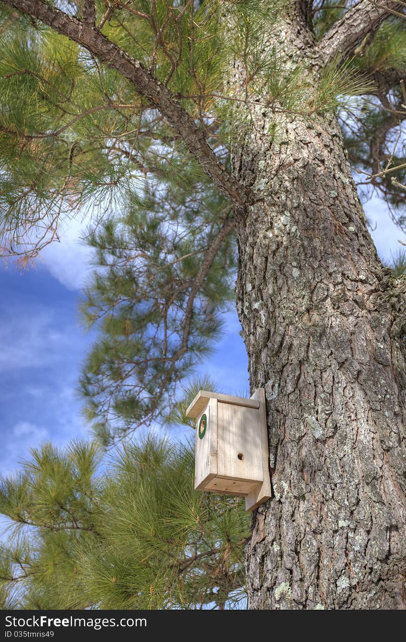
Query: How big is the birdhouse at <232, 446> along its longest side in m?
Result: about 0.29 m
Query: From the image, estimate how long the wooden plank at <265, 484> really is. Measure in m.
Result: about 0.30 m
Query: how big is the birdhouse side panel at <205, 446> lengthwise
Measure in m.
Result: about 0.23 m
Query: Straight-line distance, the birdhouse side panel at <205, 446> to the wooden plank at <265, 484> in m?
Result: about 0.17 m
